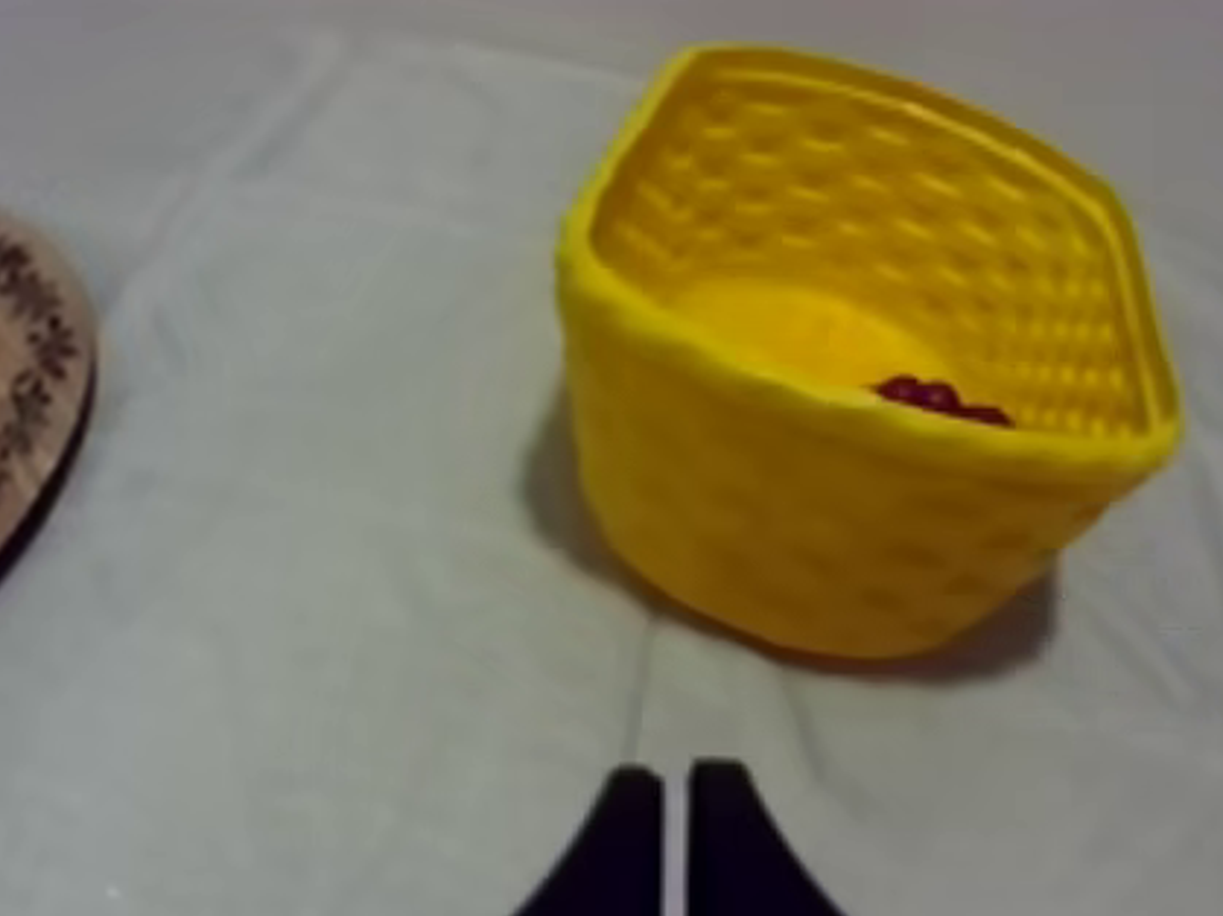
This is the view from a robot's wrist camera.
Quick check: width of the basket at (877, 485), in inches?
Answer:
Looks like 6.4 inches.
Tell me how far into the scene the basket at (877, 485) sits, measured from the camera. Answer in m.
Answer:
Depth: 0.275 meters.
